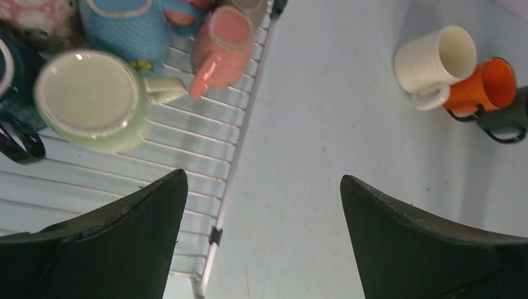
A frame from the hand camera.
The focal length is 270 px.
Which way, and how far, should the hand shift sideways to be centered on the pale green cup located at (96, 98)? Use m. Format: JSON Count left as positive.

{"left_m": 0.139}

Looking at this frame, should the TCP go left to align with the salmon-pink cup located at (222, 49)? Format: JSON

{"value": true}

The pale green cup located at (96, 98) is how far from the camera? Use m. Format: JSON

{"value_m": 0.220}

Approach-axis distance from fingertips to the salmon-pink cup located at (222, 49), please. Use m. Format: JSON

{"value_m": 0.161}

